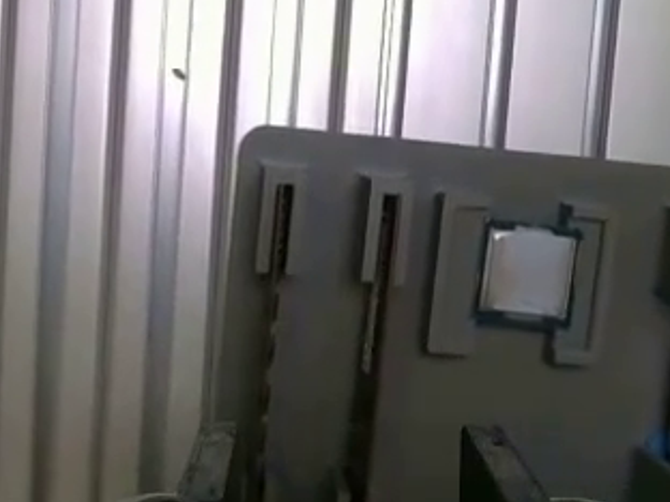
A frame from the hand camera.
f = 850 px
Prompt: Where would you grab the grey holder at (460,400), its left or right side, to pull it out toward the nearest side edge of the image?
Response: Right

Prompt: Would panning the wrist camera slightly right bring the small square silver processor chip at (531,273) nearer the image centre?
Response: Yes

Prompt: If you covered the half of the photo that does show the small square silver processor chip at (531,273), which half would stay visible, left or right?
Response: Left

Prompt: If this photo were mirrored side-to-side, on which side of centre would the grey holder at (460,400) be: left or right?
Response: Left

